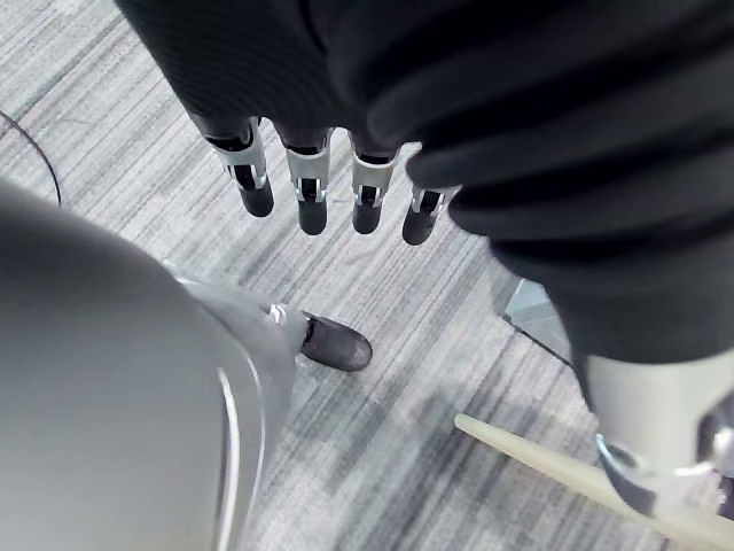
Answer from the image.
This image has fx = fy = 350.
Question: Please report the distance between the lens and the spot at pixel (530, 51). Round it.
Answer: 6 centimeters

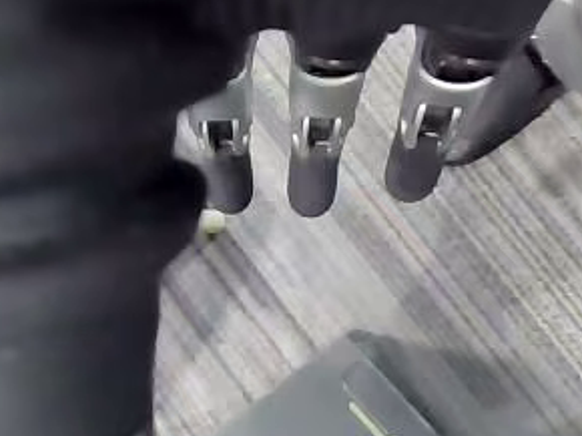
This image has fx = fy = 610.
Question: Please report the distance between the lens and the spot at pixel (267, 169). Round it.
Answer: 64 centimeters

